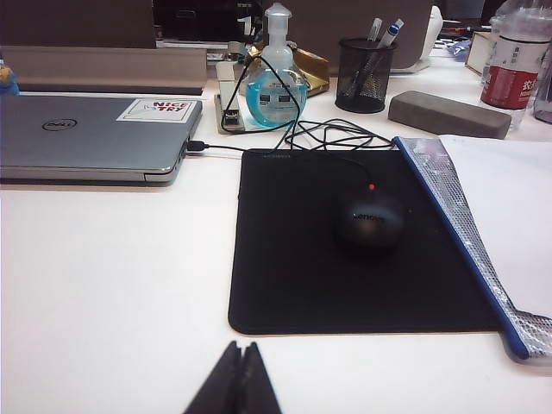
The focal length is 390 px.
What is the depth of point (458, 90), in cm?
76.0
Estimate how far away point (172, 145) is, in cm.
45.8
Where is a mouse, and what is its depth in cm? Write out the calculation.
Pixel: (366, 216)
Opposite edges: (332, 216), (404, 216)
Size in pixels = 404 - 332 = 72 px
Real size: about 6.1 cm
Depth = focal length * real size / size in pixels = 390 * 6.1 / 72 = 33.0 cm
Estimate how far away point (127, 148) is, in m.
0.445
